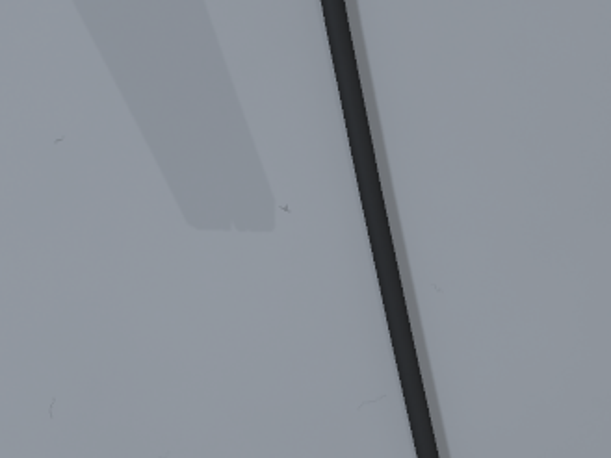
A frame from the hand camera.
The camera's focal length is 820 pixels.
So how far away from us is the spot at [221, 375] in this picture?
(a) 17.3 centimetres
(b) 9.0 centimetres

(a) 17.3 centimetres

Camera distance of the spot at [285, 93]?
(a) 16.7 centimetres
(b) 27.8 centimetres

(a) 16.7 centimetres

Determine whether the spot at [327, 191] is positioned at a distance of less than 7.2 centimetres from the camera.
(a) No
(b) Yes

(a) No

